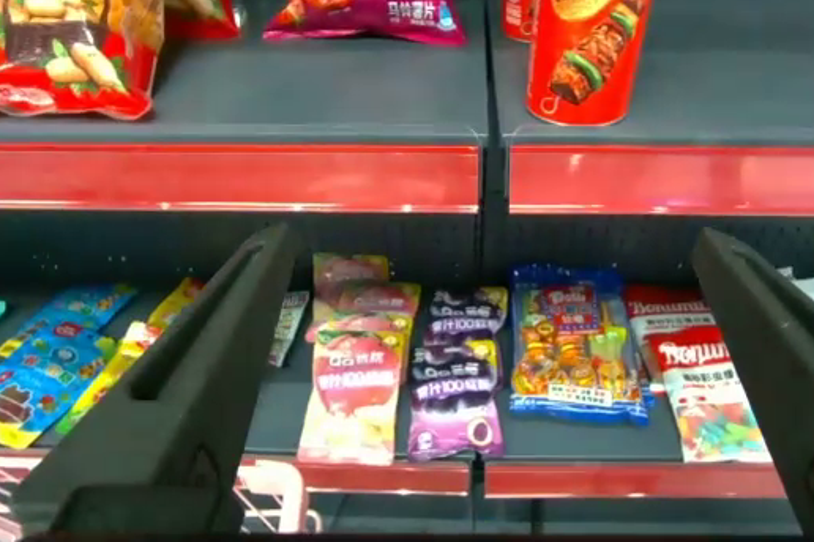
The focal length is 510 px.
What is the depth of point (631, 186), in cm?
29.8
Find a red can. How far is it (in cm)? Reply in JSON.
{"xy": [593, 5], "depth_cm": 26.5}
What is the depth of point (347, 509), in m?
0.888
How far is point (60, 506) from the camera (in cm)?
6.1
